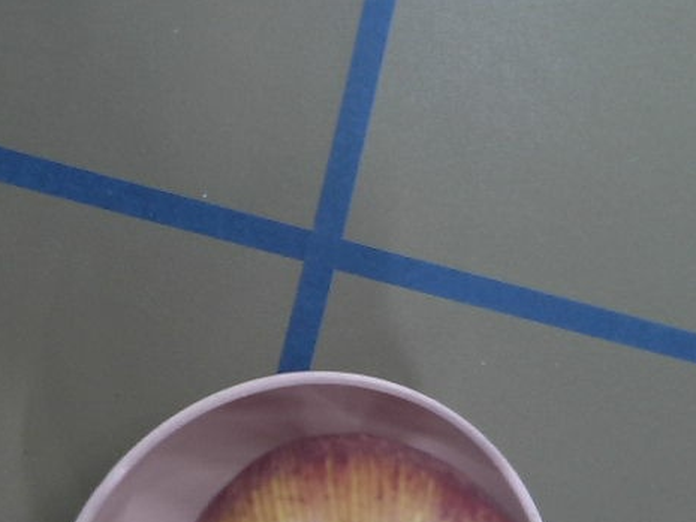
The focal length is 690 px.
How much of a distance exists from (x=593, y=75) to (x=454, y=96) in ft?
0.162

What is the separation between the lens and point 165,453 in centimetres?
17.4

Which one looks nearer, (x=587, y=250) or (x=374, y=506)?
(x=374, y=506)

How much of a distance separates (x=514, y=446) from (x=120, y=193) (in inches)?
5.86

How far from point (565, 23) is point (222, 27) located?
114 millimetres

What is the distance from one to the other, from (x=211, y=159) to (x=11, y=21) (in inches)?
2.79

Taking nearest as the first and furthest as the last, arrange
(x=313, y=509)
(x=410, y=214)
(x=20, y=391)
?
1. (x=313, y=509)
2. (x=20, y=391)
3. (x=410, y=214)

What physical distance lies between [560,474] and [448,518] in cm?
7.9

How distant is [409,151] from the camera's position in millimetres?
224

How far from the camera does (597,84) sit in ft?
0.782

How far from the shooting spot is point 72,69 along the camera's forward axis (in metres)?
0.203

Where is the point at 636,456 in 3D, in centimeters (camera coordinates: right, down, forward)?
(9.6, 6.6, 23.9)

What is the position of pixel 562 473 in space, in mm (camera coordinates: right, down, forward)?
(70, 70, 234)

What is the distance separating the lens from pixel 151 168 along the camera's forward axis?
0.681ft

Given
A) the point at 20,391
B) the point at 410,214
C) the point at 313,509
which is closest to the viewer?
the point at 313,509

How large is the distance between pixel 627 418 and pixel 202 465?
0.469ft

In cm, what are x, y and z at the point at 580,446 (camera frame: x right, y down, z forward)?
(7.6, 6.1, 23.5)

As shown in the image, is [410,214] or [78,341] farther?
[410,214]

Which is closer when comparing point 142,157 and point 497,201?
point 142,157

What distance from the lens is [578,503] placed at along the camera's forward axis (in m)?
0.235

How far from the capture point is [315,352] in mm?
217

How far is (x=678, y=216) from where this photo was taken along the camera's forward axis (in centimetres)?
24.4

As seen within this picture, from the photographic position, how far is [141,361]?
206mm
